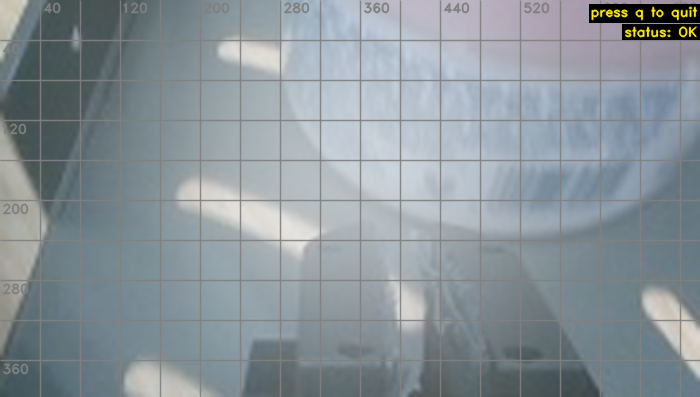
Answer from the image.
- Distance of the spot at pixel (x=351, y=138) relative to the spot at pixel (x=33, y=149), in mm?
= 58
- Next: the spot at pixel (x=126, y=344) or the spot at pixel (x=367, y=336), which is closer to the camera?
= spot at pixel (x=367, y=336)
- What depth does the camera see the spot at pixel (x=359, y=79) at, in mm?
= 146
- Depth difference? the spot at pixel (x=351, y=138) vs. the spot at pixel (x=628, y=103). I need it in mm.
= 25
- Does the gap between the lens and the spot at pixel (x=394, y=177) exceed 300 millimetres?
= No.
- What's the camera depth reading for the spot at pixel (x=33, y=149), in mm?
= 149
